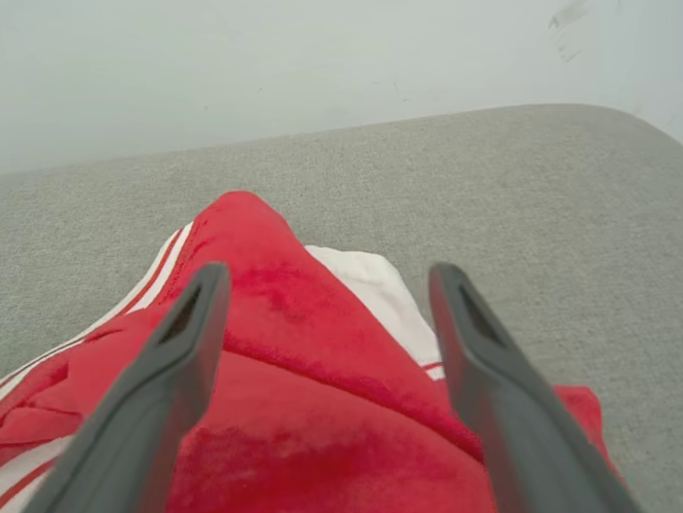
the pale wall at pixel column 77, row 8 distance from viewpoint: 507 millimeters
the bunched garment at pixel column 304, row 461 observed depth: 154 millimeters
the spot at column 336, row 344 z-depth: 191 millimeters
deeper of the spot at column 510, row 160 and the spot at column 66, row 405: the spot at column 510, row 160
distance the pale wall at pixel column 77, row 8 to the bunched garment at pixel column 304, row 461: 549 millimeters
